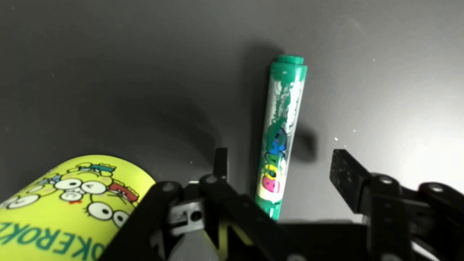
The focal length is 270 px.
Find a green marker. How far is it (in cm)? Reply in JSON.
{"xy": [281, 133], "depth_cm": 15.0}
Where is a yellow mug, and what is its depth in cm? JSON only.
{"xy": [69, 214], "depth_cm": 10.7}
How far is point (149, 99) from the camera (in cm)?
15.8
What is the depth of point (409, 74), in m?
0.17
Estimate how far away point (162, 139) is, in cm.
16.5
